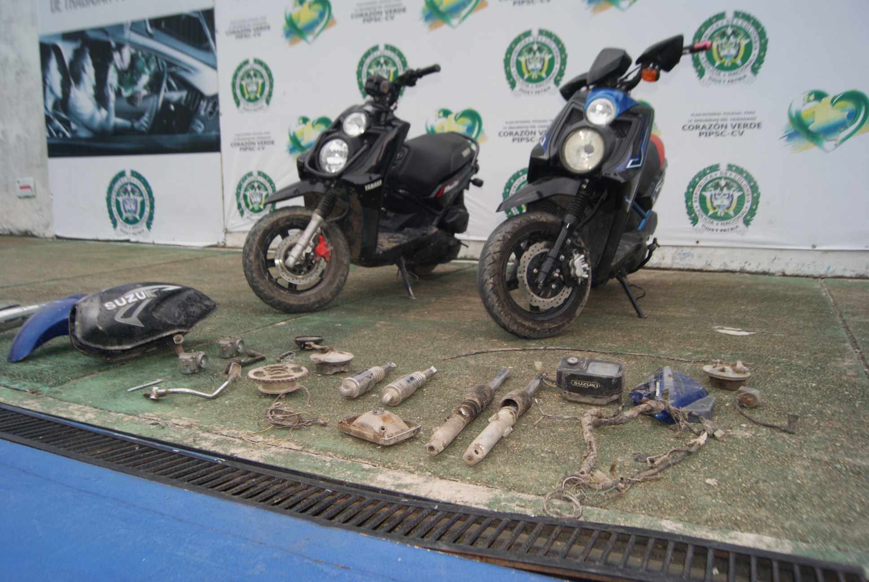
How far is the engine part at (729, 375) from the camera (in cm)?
184.5
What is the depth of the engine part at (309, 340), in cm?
226.8
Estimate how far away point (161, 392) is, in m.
1.776
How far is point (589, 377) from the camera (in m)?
1.721
